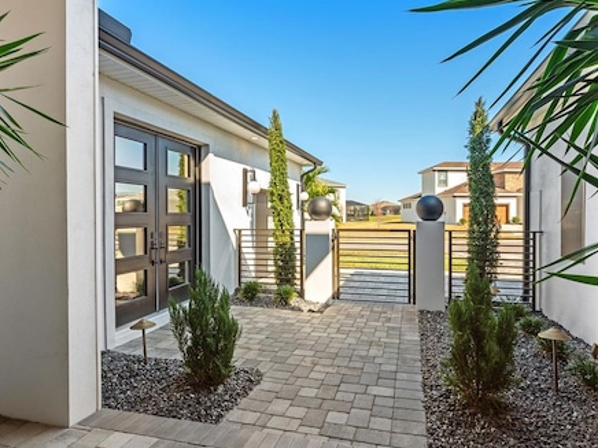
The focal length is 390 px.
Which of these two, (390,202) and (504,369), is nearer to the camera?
(504,369)

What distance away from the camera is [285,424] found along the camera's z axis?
2842 mm

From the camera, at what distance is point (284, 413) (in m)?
3.01

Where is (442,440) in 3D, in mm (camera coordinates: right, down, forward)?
(971, 1459, 2561)

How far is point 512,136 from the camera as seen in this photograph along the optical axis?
120 centimetres

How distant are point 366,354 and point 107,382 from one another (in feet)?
8.63

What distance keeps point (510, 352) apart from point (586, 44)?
9.15 ft

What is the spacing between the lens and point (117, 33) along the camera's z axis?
5.22 m

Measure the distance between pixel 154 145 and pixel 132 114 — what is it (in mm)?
769

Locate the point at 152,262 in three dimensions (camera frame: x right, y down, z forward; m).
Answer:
(-2.11, 0.56, 5.75)

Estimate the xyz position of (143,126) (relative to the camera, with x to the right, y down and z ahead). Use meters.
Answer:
(-2.14, -1.35, 5.48)

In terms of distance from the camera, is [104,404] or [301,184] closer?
[104,404]

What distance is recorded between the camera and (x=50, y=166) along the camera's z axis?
2697mm

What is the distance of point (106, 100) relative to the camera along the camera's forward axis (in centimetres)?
464

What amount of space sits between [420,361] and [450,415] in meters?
1.25

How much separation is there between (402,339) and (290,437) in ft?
9.23

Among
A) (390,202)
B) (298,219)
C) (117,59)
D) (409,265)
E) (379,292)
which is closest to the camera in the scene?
(117,59)

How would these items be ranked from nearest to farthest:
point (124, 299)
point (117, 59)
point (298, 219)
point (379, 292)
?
1. point (117, 59)
2. point (124, 299)
3. point (379, 292)
4. point (298, 219)

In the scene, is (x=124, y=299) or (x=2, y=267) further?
(x=124, y=299)

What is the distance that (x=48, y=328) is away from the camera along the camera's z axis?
2.70m

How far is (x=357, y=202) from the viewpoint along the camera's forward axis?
40.5 meters

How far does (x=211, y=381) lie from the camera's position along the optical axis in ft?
11.1

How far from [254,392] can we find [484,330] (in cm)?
197
